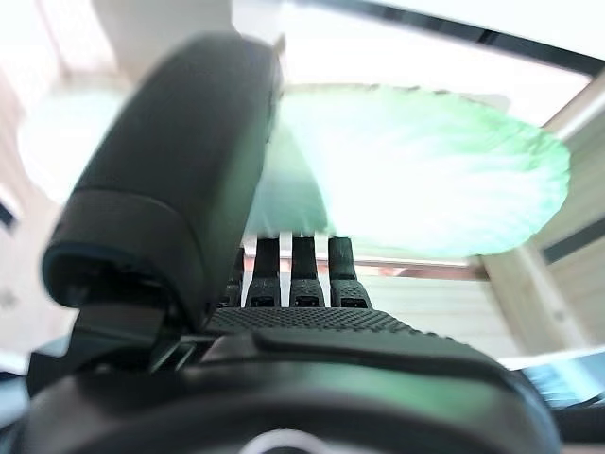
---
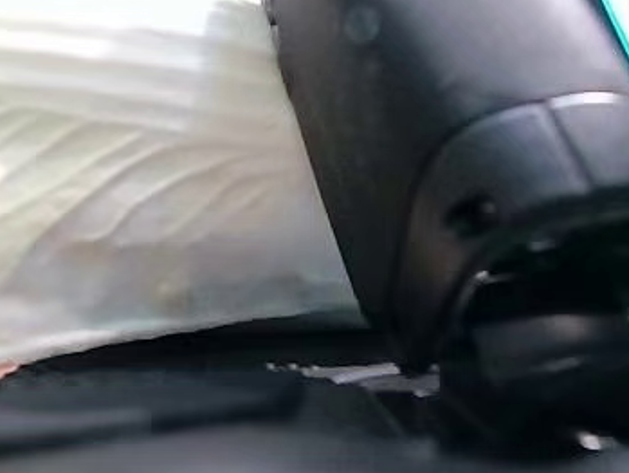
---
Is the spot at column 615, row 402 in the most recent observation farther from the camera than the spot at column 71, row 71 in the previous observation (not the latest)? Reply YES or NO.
NO

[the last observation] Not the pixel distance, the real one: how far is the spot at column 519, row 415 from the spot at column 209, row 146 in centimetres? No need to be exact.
5 centimeters

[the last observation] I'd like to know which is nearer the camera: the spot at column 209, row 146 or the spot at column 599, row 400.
the spot at column 599, row 400

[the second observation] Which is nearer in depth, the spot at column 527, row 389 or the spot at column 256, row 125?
the spot at column 527, row 389

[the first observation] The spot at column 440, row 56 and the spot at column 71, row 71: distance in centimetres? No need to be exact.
20 centimeters

